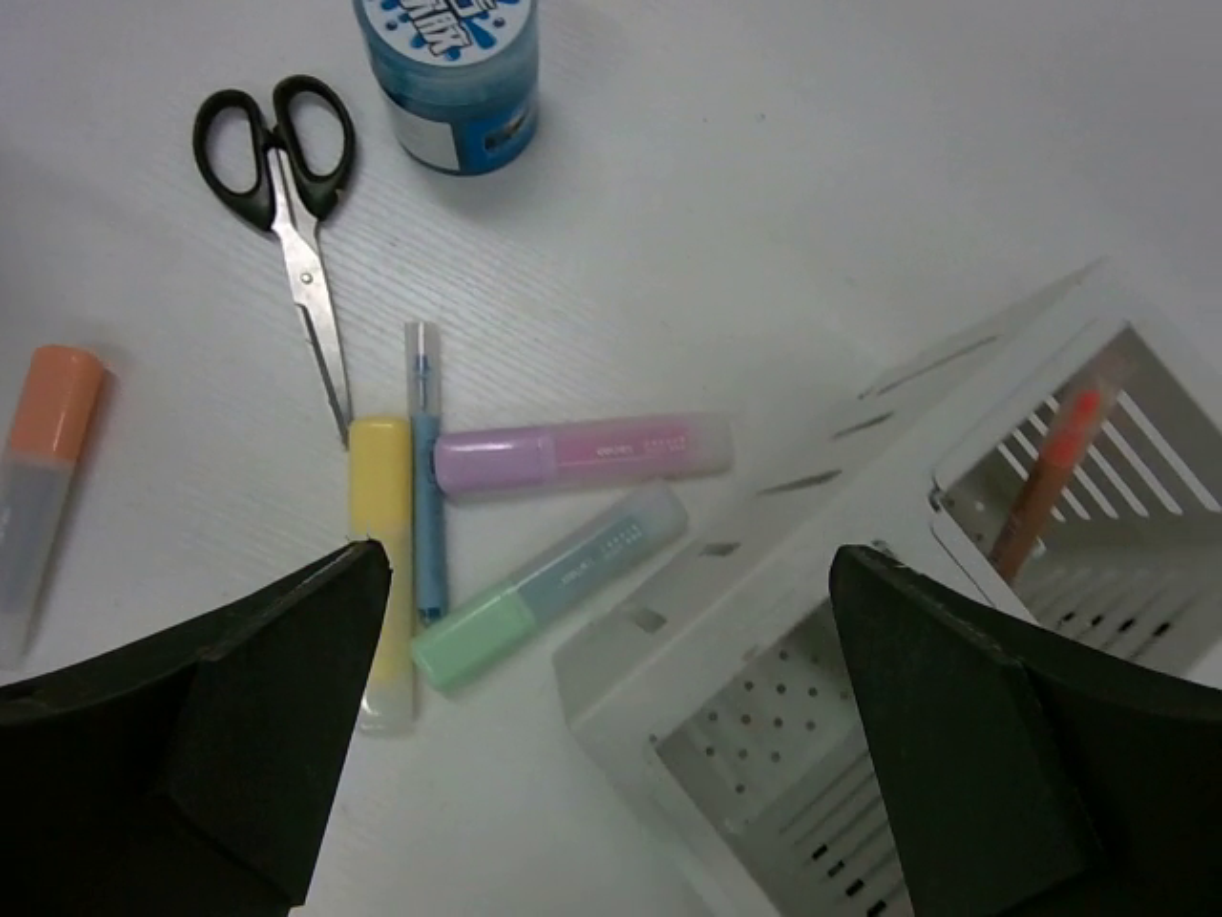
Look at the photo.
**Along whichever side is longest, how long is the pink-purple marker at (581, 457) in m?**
Roughly 0.117 m at its longest.

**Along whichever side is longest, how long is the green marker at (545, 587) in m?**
Roughly 0.116 m at its longest.

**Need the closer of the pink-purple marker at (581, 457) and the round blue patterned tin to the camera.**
I'd say the round blue patterned tin.

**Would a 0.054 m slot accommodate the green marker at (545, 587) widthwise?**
Yes

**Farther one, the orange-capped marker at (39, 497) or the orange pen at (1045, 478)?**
I think the orange-capped marker.

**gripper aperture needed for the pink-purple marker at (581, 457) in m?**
Looks like 0.026 m.

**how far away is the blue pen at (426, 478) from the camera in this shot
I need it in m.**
It's roughly 0.291 m from the lens.

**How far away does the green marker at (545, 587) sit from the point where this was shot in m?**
I'd say 0.284 m.

